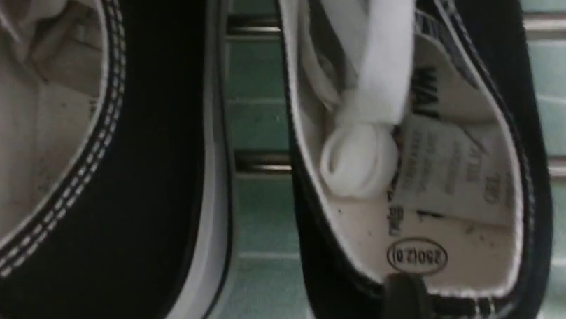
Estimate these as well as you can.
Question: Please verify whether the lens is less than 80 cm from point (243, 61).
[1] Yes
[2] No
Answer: [1] Yes

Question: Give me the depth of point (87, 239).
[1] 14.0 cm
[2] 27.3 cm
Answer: [1] 14.0 cm

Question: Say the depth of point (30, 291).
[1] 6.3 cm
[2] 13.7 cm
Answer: [2] 13.7 cm

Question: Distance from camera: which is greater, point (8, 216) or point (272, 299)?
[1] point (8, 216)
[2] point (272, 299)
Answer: [2] point (272, 299)

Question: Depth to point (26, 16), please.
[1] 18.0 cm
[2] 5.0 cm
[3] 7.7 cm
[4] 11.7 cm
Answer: [1] 18.0 cm

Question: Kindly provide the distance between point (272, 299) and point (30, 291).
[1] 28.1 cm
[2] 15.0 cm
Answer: [2] 15.0 cm

